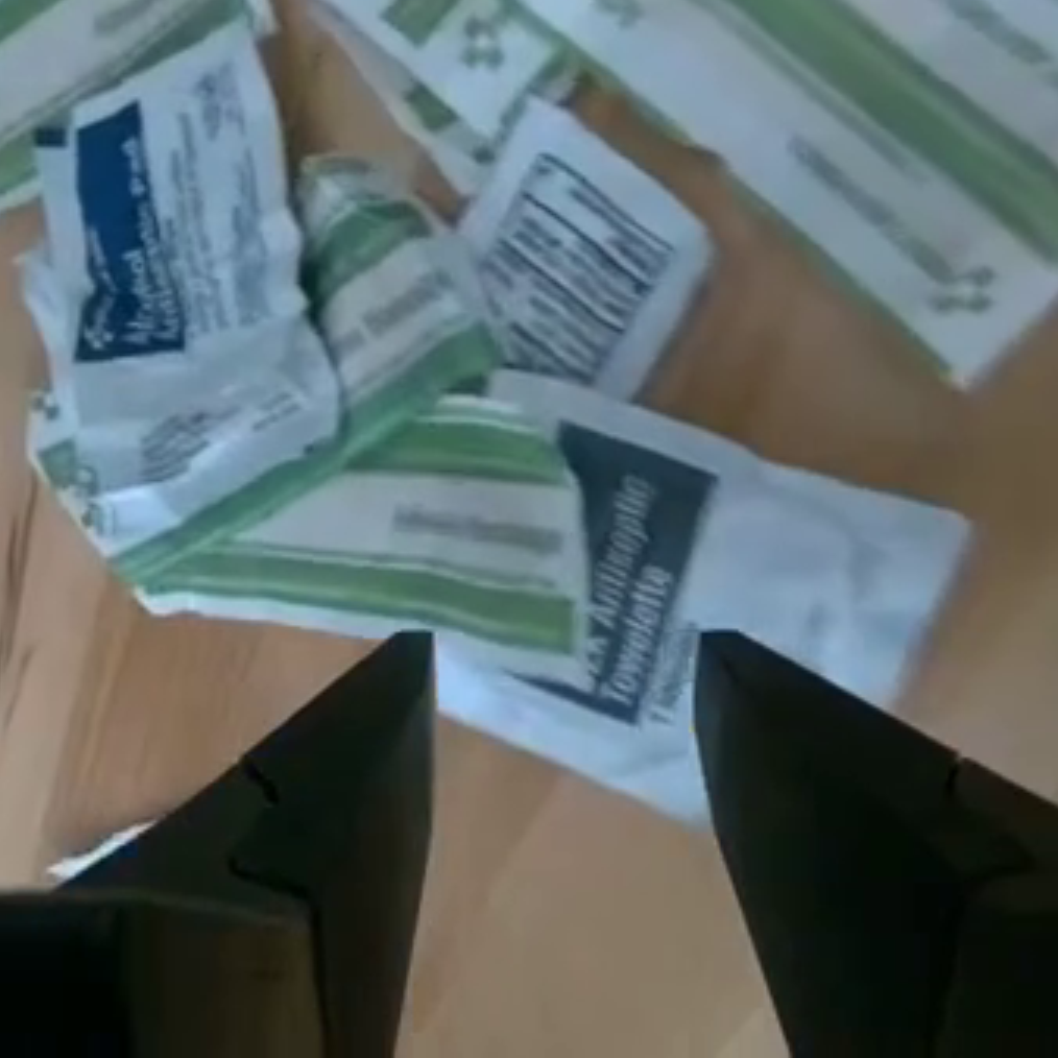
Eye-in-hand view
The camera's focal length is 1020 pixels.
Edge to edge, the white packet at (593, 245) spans 0.030 m.
